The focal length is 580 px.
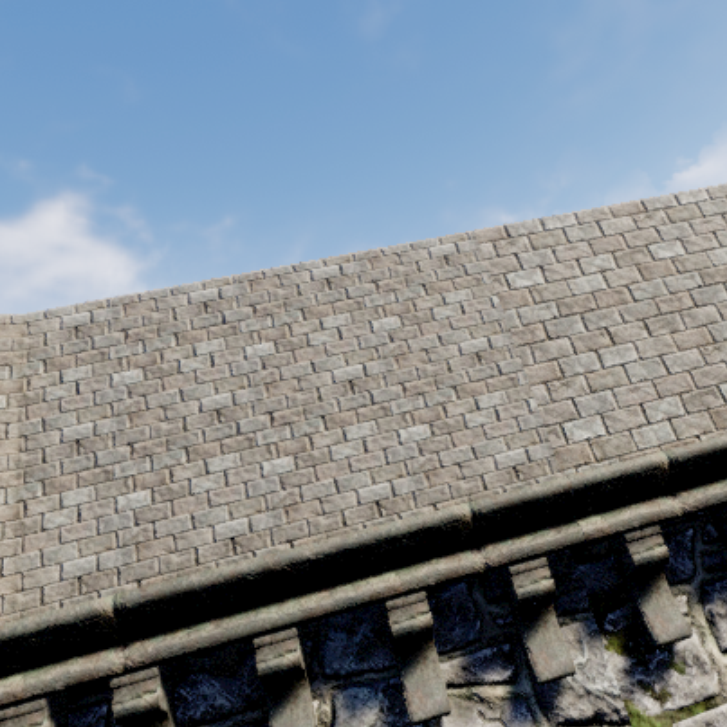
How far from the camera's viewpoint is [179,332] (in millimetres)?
5225

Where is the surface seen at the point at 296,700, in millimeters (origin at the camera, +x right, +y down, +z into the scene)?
(-476, 2472, 4648)

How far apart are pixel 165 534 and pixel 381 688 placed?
205 centimetres

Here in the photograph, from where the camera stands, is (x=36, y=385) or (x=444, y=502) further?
(x=36, y=385)

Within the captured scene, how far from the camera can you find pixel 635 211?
569 cm

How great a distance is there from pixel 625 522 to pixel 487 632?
142 centimetres

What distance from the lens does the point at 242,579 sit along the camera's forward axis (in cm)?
456

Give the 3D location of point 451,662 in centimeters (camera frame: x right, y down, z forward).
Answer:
(72, 234, 484)

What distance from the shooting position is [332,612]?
181 inches

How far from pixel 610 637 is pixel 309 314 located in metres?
3.69

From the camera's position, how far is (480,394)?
5.05 metres

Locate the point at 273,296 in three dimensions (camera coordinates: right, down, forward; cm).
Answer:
(-82, -64, 535)

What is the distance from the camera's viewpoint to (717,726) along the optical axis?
15.4ft

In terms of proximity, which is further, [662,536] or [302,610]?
[662,536]

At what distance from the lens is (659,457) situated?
4809 millimetres

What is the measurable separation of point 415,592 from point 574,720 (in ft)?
5.12

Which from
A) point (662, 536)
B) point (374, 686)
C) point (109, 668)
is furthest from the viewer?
point (662, 536)

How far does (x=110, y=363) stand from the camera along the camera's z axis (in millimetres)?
5129

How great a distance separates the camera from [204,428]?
16.2 ft

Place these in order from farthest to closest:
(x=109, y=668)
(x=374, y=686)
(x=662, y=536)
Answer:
(x=662, y=536), (x=374, y=686), (x=109, y=668)

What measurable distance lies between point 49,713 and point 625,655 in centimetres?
432

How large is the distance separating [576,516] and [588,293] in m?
2.04

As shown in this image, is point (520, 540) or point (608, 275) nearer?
point (520, 540)
